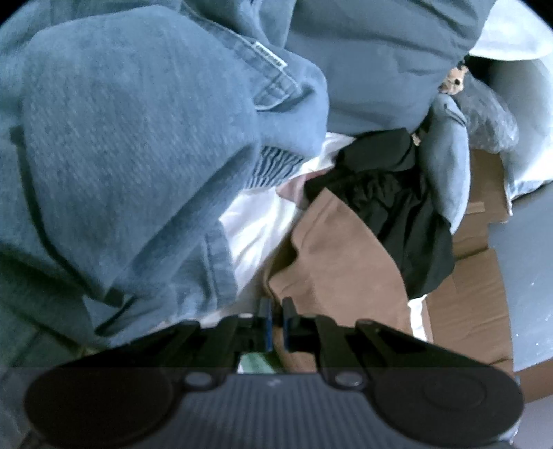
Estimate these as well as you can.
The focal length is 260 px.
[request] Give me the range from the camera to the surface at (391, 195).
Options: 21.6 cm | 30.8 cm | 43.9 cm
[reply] 30.8 cm
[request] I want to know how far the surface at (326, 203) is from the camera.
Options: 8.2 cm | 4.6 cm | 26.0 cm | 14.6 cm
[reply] 26.0 cm
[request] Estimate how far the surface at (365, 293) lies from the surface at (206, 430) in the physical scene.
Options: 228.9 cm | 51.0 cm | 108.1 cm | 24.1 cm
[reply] 24.1 cm
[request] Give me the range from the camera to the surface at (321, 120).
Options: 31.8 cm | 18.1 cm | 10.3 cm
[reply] 18.1 cm
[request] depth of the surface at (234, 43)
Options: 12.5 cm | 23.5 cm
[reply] 12.5 cm
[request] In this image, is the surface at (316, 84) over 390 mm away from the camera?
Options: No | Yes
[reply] No
